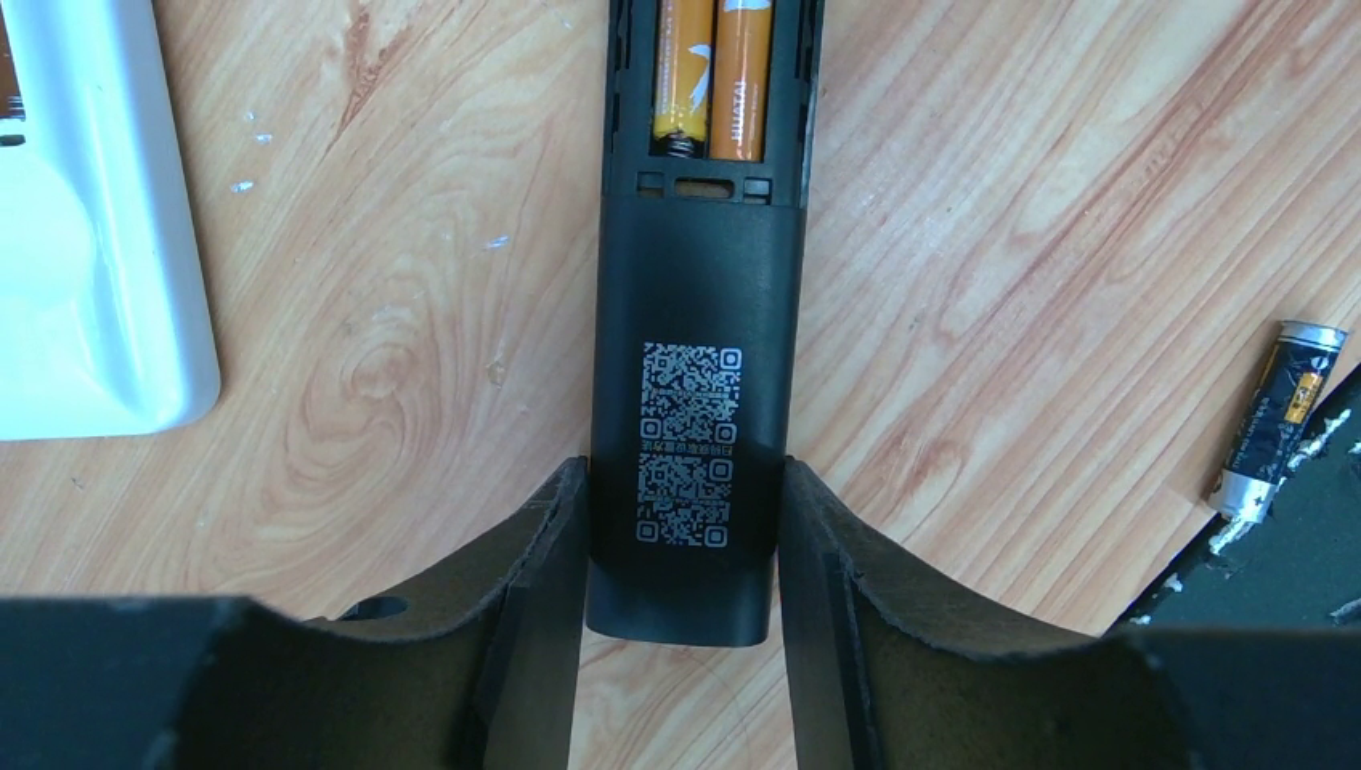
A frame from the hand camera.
The true length of the dark grey battery near (1307, 348), not its pixel size, is 43 mm.
